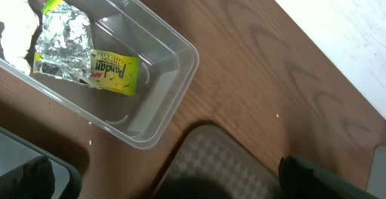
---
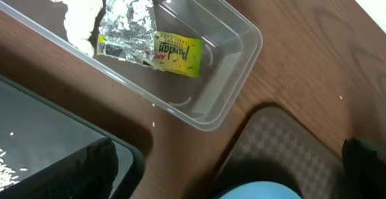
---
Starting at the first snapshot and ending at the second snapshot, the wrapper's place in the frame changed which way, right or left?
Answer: right
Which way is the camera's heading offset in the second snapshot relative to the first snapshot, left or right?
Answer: left
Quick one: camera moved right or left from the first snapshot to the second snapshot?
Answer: left
